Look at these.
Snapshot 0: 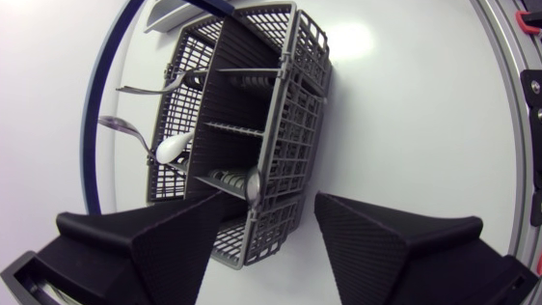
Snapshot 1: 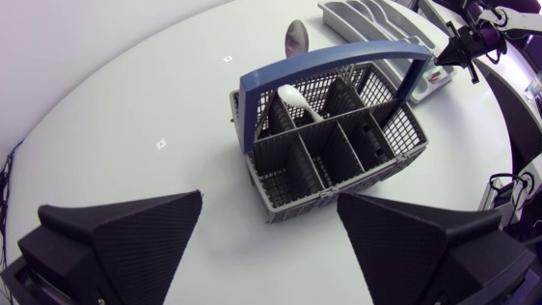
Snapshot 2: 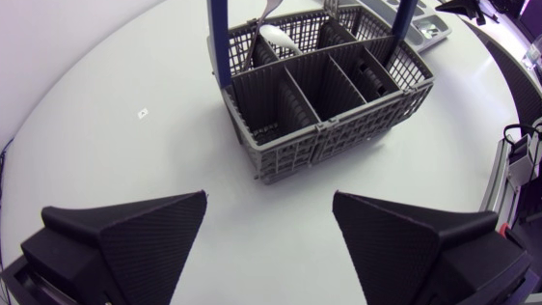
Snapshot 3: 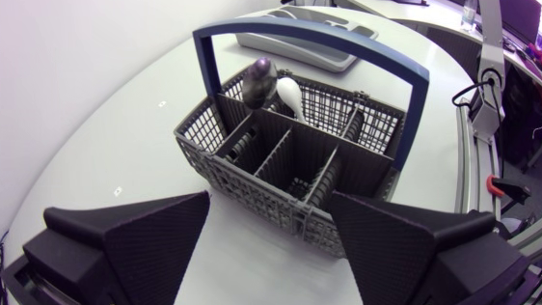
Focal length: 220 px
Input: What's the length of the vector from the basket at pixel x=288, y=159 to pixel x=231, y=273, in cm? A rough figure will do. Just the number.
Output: 16
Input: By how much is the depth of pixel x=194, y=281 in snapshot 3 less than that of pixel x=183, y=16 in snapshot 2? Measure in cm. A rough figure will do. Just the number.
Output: 19
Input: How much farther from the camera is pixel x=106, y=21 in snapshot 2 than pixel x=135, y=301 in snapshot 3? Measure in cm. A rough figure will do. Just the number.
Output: 35
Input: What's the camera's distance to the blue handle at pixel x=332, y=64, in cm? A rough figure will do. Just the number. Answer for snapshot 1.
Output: 14
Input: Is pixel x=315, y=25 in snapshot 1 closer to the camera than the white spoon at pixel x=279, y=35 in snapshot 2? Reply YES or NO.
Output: NO
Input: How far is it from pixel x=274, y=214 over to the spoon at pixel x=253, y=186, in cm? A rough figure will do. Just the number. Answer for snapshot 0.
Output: 5
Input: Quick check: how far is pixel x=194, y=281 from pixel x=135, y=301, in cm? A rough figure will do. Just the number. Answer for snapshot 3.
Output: 23
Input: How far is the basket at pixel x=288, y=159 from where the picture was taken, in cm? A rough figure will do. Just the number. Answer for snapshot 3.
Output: 25
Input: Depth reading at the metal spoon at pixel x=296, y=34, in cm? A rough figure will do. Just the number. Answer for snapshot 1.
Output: 22
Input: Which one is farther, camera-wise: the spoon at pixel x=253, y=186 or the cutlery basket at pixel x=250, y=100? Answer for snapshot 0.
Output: cutlery basket
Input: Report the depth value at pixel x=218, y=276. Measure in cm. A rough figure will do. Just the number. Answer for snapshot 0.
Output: 32
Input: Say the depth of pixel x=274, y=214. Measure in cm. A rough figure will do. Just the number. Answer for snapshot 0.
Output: 19
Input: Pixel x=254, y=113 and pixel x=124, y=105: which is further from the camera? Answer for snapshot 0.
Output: pixel x=124, y=105
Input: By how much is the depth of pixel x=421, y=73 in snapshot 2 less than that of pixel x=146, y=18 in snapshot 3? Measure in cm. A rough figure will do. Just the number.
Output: 34
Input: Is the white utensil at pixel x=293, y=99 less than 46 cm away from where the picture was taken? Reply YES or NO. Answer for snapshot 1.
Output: YES
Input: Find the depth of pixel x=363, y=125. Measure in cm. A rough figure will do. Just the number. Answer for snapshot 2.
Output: 20
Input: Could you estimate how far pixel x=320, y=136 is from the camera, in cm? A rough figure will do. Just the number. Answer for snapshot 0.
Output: 25
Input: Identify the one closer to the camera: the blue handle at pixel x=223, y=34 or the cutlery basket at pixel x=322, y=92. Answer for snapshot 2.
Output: blue handle
